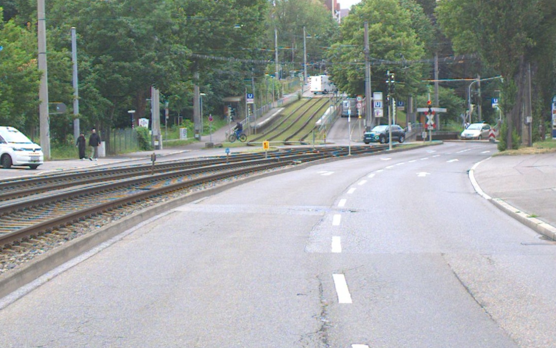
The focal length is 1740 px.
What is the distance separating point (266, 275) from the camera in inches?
716

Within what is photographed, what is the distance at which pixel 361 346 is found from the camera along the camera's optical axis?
12631 mm

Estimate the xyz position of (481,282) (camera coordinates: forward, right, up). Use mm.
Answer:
(17676, 2055, -1088)

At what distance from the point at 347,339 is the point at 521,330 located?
1.49 m

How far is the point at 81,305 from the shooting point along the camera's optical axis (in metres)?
14.9

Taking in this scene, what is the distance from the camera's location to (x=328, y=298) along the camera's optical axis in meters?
16.0

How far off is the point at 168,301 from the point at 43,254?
4615mm

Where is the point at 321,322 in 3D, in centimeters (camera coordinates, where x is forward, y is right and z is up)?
(1403, 35, -118)

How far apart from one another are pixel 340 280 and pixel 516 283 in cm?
181

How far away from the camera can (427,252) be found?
849 inches

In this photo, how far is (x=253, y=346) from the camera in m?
12.3

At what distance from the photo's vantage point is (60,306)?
48.3 feet

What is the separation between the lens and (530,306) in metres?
15.4

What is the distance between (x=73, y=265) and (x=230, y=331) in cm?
572

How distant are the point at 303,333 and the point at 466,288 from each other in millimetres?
4141

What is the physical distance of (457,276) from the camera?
1831 centimetres

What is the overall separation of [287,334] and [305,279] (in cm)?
477

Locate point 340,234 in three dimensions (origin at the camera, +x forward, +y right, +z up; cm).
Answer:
(2503, 90, -87)
